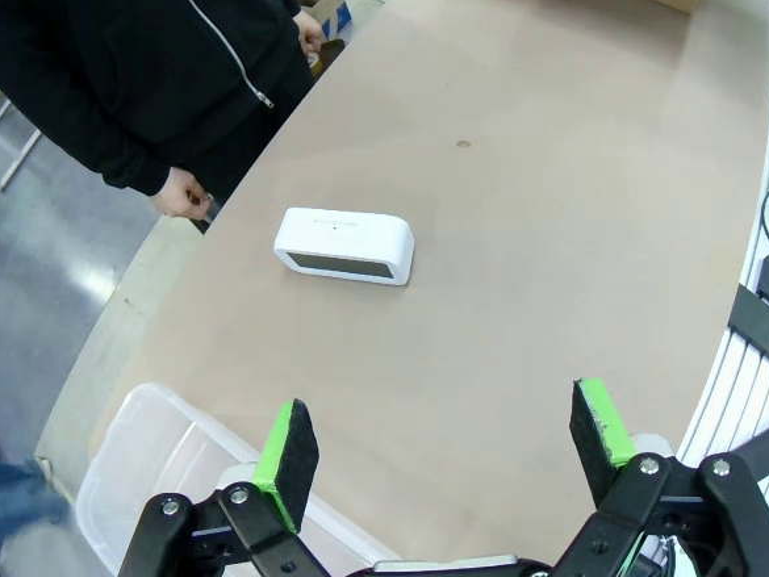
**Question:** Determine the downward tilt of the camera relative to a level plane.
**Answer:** around 68°

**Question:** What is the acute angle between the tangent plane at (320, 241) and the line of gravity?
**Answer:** around 86°

